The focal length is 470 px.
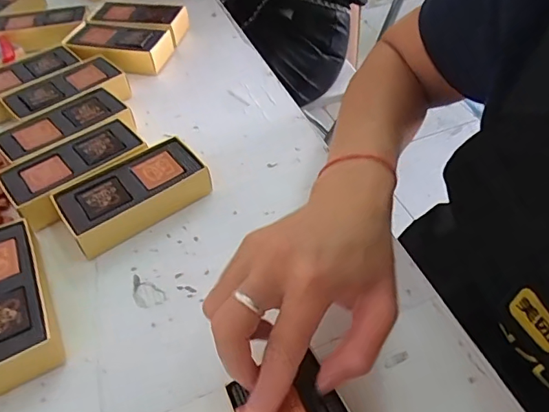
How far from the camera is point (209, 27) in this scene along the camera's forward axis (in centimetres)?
63.0

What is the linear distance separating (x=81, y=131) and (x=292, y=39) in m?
0.592

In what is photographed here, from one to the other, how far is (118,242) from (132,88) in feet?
0.728

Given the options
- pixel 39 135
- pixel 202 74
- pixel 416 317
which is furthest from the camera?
pixel 202 74

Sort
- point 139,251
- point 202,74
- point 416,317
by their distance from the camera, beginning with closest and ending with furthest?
point 416,317 < point 139,251 < point 202,74

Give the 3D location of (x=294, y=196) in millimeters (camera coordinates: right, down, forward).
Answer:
(18, -9, 409)

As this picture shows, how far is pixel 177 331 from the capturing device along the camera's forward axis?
33.1 centimetres

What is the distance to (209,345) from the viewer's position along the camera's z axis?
322 millimetres

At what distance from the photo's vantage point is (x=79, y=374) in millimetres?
314

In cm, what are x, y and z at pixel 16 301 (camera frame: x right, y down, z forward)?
(-16.7, 6.1, 31.5)

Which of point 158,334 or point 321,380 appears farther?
point 158,334

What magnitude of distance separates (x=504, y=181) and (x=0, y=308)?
0.332m

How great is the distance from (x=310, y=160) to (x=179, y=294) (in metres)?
0.172

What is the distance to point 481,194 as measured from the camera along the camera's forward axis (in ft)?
1.070

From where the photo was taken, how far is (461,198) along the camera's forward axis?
0.355 metres

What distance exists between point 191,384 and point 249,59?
390 millimetres

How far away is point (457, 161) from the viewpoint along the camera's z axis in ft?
1.072

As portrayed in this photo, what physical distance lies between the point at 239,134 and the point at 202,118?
0.046 meters

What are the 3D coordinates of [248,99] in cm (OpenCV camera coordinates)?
(-2.8, -11.6, 50.8)

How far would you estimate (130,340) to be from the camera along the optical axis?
12.91 inches

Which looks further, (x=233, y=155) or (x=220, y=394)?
(x=233, y=155)

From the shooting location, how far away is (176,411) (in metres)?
0.295

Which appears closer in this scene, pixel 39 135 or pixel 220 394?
pixel 220 394
